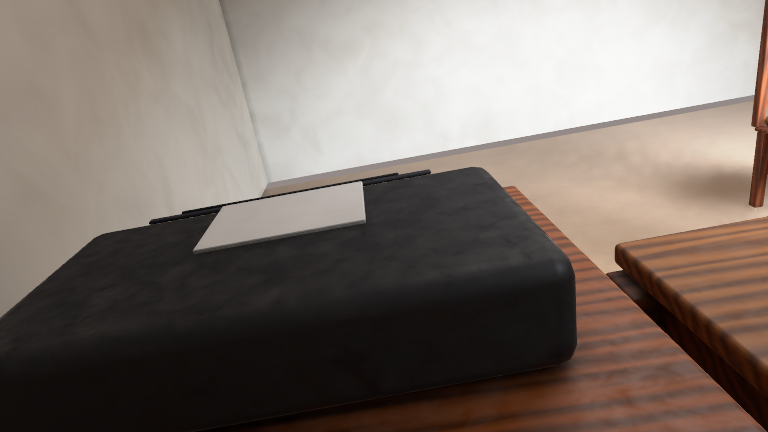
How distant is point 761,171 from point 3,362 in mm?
3178

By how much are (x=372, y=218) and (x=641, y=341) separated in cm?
45.8

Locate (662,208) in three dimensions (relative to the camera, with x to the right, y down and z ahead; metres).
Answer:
(1.608, -0.043, 2.849)

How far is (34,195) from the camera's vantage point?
1.499m

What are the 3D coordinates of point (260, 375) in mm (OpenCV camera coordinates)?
(-163, 211, 652)

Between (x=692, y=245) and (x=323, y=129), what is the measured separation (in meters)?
3.895

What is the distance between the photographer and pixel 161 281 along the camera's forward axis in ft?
2.512

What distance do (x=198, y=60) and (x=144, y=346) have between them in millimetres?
3084

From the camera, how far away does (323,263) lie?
0.729 metres

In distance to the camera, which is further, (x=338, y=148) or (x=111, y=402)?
(x=338, y=148)

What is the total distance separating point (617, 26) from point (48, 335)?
492.3 cm

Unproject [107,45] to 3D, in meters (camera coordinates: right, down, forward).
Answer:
(-1.184, -0.730, 2.113)

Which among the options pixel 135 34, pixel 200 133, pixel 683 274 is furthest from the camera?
pixel 200 133

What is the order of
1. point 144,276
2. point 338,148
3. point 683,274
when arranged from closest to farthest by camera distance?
1. point 144,276
2. point 683,274
3. point 338,148

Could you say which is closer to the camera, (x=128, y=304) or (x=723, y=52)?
(x=128, y=304)

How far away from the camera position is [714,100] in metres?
4.750

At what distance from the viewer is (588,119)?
4733mm

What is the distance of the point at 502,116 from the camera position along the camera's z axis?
15.306 ft

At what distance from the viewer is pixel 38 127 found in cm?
157.3

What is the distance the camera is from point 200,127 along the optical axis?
3107 mm

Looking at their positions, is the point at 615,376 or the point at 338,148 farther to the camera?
the point at 338,148

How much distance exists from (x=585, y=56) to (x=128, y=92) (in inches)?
152.65

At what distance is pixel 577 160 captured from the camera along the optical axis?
3.858 meters
